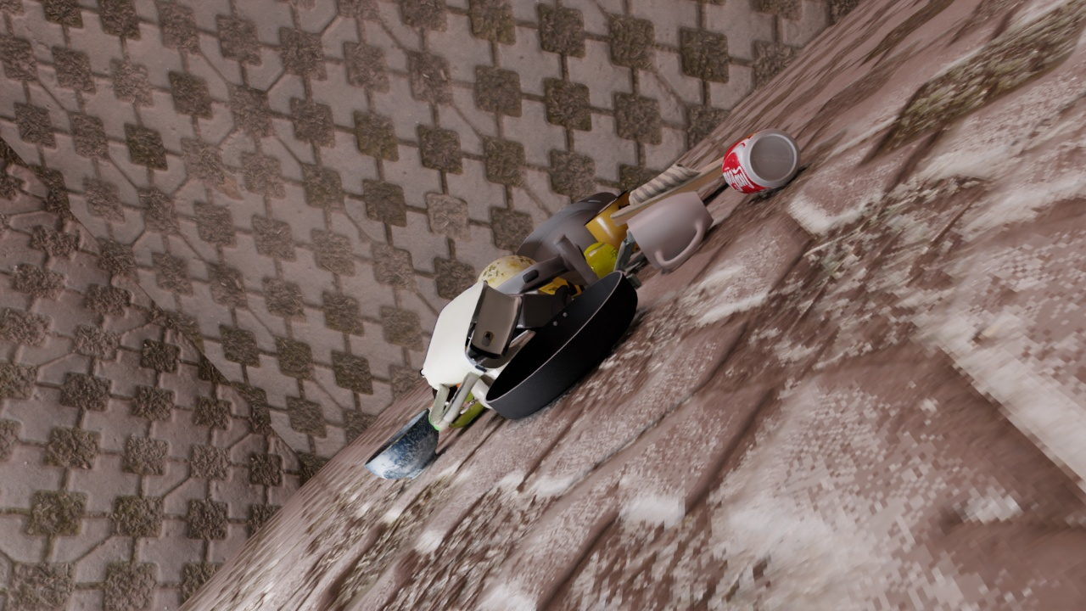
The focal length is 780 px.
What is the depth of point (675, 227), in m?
0.906
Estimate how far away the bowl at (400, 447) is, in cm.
106.5
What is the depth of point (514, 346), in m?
1.364
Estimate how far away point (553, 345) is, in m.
0.899
